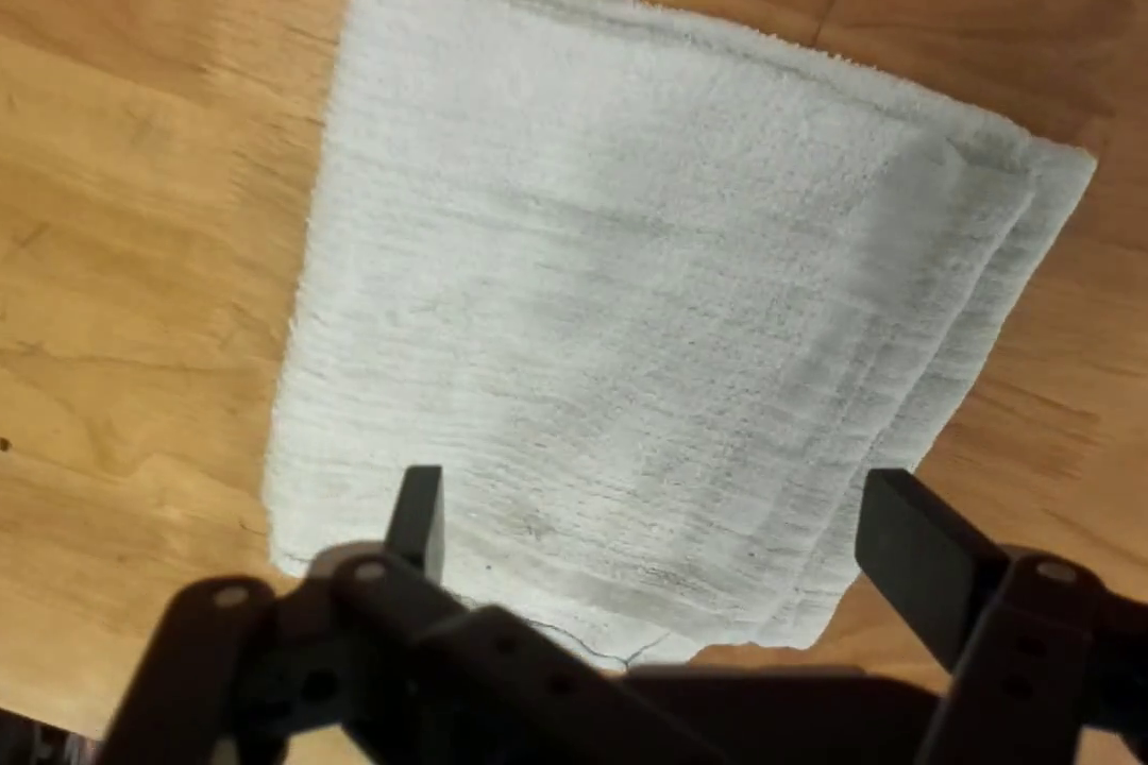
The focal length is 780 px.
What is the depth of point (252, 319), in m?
0.273
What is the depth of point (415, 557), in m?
0.125
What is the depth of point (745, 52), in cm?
21.9
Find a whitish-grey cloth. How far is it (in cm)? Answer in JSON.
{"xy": [676, 248], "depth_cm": 24.4}
